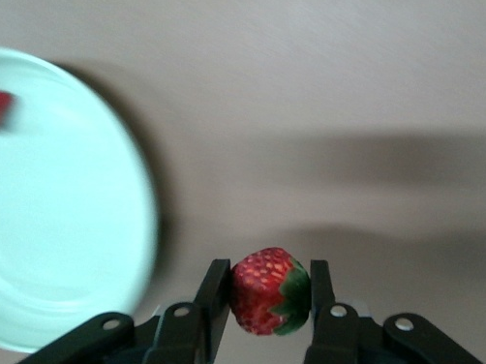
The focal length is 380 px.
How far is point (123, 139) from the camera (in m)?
0.212
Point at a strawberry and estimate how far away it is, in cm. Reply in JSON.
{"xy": [265, 293], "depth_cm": 14.6}
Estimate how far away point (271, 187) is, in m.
0.226
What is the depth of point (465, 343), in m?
0.217
